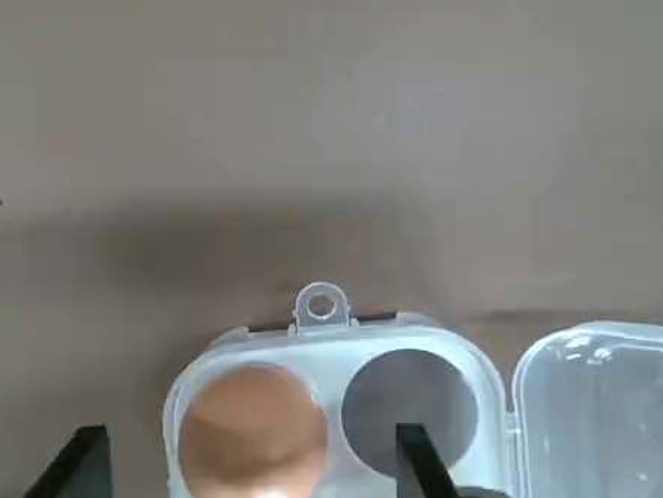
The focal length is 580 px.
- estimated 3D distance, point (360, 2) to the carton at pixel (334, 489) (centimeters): 16
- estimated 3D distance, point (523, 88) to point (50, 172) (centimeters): 17
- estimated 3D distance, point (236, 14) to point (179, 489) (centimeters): 16
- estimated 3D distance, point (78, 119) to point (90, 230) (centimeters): 4
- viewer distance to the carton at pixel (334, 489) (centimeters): 18
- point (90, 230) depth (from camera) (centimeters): 20
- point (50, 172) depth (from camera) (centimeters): 20
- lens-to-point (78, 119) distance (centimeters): 20
